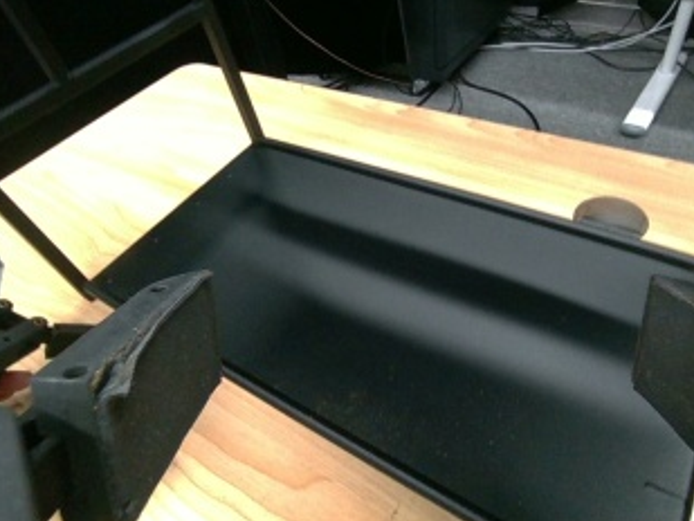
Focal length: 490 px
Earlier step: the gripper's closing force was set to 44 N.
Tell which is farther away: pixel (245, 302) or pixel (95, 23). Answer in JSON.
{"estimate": "pixel (95, 23)"}
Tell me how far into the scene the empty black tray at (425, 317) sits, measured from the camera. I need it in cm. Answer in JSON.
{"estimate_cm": 26.6}
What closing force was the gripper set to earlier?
44 N
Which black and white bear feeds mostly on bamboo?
The giant panda
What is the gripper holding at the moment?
Nothing
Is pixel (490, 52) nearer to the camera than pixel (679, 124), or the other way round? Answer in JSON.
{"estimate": "pixel (679, 124)"}
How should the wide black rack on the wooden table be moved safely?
Hold it firmly by its frame and keep it level while lifting, so it doesn't tip or scrape the table.
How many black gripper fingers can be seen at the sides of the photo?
Two
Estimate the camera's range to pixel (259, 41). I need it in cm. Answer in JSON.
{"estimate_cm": 152.4}
